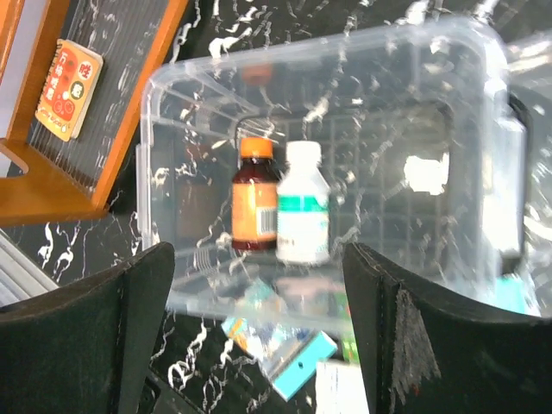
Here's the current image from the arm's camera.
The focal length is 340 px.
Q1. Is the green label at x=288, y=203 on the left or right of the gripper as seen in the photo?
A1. right

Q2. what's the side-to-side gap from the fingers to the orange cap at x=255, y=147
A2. left by 0.3 inches

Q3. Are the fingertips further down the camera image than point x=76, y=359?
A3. no

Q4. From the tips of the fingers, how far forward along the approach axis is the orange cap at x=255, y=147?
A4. about 5.8 inches

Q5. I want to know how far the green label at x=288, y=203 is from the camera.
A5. about 10.9 inches

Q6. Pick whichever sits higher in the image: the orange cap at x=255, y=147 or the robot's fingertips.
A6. the orange cap at x=255, y=147

